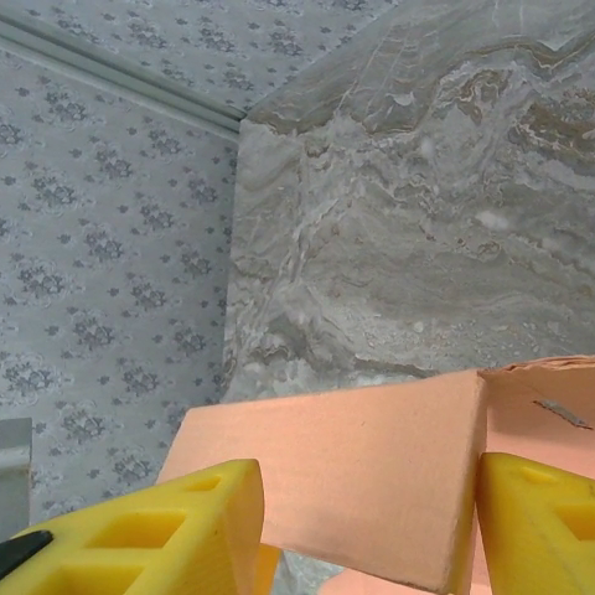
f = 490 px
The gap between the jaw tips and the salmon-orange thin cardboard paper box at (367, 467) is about 0.007 m.
